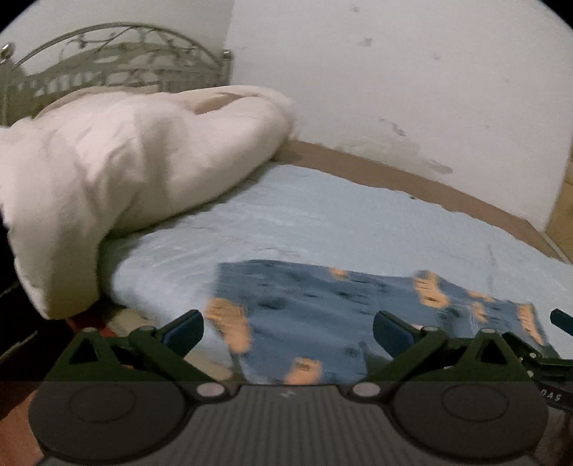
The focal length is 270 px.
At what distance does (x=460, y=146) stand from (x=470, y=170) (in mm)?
153

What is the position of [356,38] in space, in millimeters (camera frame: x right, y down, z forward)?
(397, -1233, 1161)

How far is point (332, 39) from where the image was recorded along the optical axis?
1223mm

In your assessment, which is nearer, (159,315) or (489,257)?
(159,315)

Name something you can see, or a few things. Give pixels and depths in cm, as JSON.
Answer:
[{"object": "metal headboard", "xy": [118, 61], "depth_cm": 87.2}, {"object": "pale blue sheet", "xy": [340, 222], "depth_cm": 48.4}, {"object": "stained white wall", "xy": [394, 90], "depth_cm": 122.7}, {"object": "blue orange-patched pants", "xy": [322, 312], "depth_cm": 23.6}, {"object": "white duvet", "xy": [118, 172], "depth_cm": 24.6}]

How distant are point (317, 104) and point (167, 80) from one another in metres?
0.93

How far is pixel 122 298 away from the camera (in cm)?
25.3

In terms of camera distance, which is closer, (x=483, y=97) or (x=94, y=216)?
(x=94, y=216)

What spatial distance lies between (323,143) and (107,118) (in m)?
1.48

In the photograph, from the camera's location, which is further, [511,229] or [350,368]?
[511,229]

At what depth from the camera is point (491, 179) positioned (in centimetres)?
116.7

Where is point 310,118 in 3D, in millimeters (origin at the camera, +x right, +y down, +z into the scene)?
(138, -813, 1528)

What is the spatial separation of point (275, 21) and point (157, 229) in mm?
1748

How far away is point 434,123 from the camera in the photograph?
3.969 feet

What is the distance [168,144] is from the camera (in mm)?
350

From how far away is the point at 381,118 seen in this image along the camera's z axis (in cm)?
134.0

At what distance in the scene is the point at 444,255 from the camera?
433 millimetres

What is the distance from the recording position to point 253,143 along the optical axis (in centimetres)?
54.5
